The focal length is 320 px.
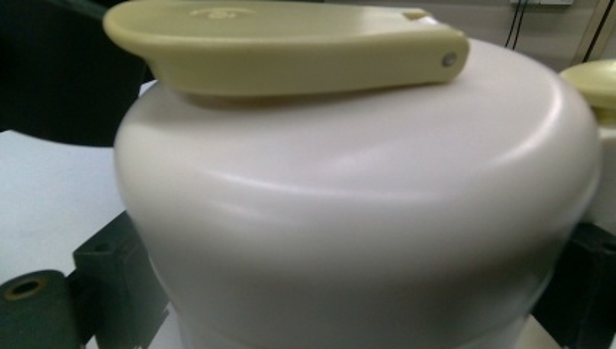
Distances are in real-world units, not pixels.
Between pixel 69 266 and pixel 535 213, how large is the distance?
21.0cm

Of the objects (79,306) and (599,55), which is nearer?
(79,306)

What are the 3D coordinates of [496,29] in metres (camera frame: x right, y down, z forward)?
(0.668, -0.513, 1.103)

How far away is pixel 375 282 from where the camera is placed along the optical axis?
4.0 cm

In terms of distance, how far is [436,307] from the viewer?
4.4cm

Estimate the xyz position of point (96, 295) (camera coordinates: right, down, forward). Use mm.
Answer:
(-44, 25, 65)

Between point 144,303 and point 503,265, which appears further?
point 144,303

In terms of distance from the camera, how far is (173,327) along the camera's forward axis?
0.132 metres

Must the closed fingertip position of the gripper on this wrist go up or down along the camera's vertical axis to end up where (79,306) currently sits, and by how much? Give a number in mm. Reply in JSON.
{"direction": "down", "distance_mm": 18}

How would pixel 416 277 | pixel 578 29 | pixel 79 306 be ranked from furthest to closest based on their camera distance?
1. pixel 578 29
2. pixel 79 306
3. pixel 416 277

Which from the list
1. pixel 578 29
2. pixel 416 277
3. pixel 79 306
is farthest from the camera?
pixel 578 29

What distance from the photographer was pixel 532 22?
104.0cm

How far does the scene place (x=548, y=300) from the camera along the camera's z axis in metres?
0.073

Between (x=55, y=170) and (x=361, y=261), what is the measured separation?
29.6 cm

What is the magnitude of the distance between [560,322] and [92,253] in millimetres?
102

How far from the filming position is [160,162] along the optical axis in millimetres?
47

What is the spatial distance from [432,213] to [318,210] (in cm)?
1.5

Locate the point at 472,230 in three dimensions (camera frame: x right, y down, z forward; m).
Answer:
(0.021, 0.007, 0.041)

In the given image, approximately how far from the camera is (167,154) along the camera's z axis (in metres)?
0.048

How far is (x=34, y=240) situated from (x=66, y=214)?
23 millimetres

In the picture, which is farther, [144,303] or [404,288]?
[144,303]

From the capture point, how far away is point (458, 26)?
45.84 inches

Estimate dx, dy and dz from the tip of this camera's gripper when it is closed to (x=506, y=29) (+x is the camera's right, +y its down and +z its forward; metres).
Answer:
(0.685, -0.514, 0.975)

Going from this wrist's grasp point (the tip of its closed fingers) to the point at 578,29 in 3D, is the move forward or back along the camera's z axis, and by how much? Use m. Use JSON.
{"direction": "forward", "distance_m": 0.883}

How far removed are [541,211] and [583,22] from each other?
134.3cm

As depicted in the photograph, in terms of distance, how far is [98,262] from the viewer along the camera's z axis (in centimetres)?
6.2

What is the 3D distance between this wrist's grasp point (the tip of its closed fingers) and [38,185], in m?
0.243
